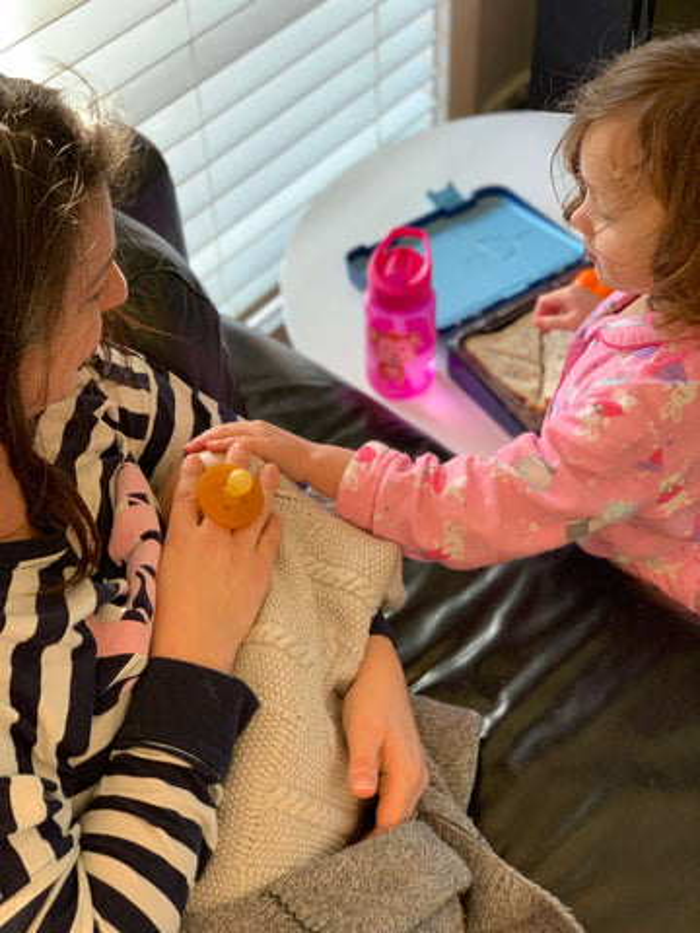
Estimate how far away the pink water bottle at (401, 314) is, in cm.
131.2
